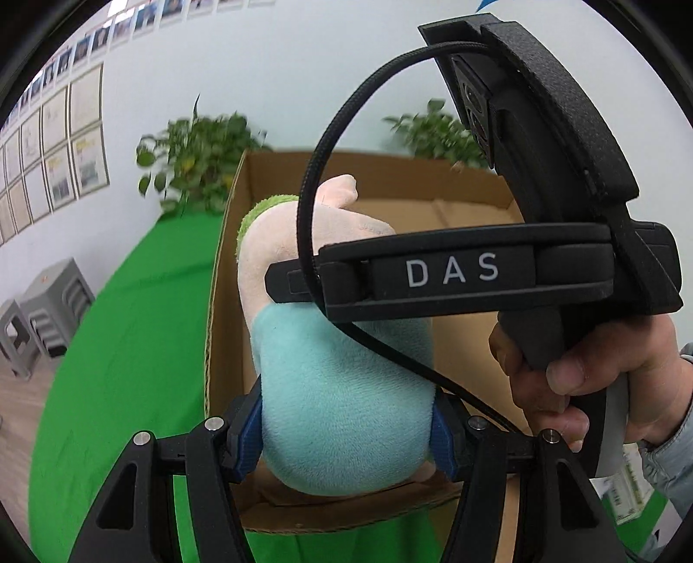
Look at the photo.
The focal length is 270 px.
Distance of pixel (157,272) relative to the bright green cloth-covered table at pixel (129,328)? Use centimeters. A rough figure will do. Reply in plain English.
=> Pixel (157,272) lies at a distance from the bright green cloth-covered table at pixel (129,328) of about 17 cm.
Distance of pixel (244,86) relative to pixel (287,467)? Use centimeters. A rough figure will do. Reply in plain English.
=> Pixel (244,86) lies at a distance from pixel (287,467) of about 108 cm.
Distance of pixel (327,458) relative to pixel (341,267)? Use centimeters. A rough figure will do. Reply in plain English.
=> Pixel (327,458) lies at a distance from pixel (341,267) of about 7 cm.
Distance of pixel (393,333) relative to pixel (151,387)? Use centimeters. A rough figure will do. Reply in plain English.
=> Pixel (393,333) lies at a distance from pixel (151,387) of about 32 cm.
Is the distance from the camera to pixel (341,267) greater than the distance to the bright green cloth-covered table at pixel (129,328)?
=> no
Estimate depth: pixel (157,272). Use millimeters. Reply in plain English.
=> Pixel (157,272) appears at a camera distance of 445 mm.
